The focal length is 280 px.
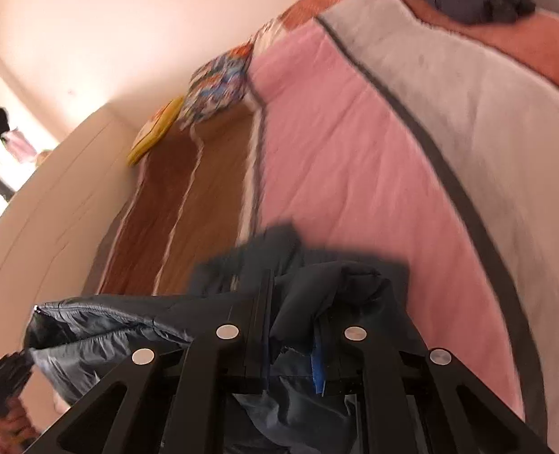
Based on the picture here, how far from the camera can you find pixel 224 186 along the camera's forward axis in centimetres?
76.7

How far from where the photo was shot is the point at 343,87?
71.5 cm

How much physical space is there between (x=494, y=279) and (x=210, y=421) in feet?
1.064

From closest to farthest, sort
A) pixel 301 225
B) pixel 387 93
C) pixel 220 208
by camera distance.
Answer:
1. pixel 301 225
2. pixel 387 93
3. pixel 220 208

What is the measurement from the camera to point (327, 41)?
2.955 feet

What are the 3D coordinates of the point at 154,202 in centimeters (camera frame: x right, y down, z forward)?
(-49.3, -9.0, 102.5)

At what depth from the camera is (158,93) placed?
1445 millimetres

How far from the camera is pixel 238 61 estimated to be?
1.070 meters

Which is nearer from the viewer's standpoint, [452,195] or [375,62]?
[452,195]

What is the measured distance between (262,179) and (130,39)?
1.370 metres

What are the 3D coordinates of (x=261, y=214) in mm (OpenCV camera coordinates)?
(-37, -26, 571)

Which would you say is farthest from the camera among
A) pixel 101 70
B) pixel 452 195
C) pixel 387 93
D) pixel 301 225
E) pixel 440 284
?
pixel 101 70

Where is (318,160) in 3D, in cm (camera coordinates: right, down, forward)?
(8.1, -13.8, 56.5)

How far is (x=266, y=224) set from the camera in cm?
54.0

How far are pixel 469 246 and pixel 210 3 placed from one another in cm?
156.0

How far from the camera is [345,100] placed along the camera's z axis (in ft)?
2.152

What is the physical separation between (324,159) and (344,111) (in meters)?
0.169

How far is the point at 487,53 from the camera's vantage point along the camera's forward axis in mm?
423

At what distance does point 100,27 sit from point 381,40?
155.0 centimetres

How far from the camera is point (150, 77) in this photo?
136.5cm

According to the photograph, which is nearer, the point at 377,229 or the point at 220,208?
the point at 377,229

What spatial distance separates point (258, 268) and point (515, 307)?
36.6 centimetres

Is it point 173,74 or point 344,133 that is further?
point 173,74
